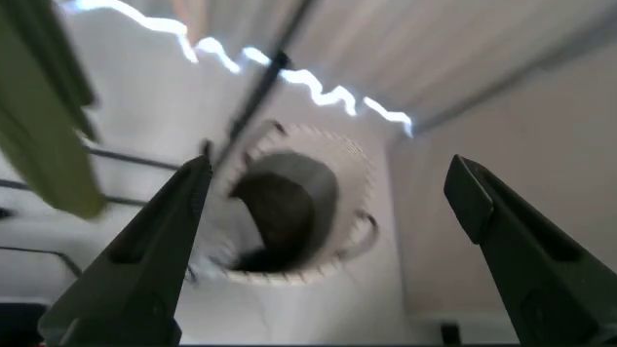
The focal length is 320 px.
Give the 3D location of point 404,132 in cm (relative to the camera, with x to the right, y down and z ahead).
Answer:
(49.9, -21.8, 165.5)

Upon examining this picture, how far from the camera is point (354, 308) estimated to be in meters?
1.23

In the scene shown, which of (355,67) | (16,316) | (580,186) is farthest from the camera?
(355,67)

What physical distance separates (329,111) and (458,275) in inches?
34.14

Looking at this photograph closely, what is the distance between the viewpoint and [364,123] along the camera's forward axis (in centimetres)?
155.0

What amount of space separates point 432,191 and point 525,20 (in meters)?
0.70

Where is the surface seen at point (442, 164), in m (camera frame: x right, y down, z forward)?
(0.570, -0.041, 1.349)

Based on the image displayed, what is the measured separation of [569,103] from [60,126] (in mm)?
1367

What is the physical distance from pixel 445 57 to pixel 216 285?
1.21m

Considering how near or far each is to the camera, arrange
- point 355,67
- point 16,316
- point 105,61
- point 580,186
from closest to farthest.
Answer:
point 16,316 < point 580,186 < point 105,61 < point 355,67

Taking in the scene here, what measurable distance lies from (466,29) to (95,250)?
4.658 ft

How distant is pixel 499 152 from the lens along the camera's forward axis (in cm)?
115.4

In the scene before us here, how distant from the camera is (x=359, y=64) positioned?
52.57 inches

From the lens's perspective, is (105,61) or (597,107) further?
(105,61)

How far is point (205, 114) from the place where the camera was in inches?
47.17

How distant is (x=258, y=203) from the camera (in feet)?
3.81

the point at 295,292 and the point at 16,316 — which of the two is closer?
the point at 16,316

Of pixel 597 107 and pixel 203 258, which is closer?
pixel 203 258

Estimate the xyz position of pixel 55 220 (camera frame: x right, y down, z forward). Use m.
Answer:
(-0.714, 0.133, 0.871)

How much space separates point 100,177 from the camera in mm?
966

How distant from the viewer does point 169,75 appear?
1.18 m

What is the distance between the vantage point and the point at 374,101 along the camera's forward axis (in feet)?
5.17

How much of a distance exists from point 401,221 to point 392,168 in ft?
0.92
